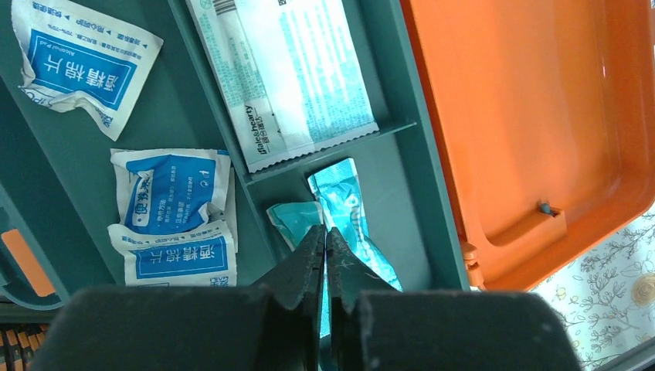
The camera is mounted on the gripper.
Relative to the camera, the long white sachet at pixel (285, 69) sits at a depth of 137 mm.
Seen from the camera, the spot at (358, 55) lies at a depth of 143 mm.
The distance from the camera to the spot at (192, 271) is 149 mm.
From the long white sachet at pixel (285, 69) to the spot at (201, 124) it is 43 mm.
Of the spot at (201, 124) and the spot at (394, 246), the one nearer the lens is the spot at (201, 124).
